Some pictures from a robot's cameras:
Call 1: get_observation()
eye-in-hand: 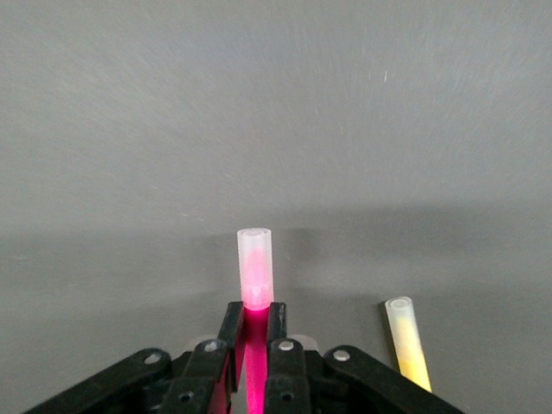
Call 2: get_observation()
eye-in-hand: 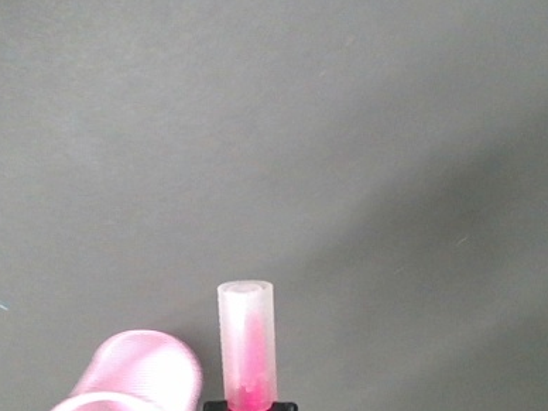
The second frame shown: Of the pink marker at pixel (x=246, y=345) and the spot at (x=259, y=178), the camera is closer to the pink marker at pixel (x=246, y=345).
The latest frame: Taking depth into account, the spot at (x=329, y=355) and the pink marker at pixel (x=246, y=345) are 28.8 centimetres apart.
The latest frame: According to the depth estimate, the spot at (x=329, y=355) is 42.0 centimetres from the camera.
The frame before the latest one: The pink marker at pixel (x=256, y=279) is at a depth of 15.1 centimetres.
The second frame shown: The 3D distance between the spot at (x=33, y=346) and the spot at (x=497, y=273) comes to 36.2 centimetres.
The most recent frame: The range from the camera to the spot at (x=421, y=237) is 39.8 centimetres.
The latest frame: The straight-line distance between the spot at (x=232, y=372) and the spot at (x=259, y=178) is 25.0 centimetres.
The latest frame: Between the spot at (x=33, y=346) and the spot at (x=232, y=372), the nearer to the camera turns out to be the spot at (x=232, y=372).
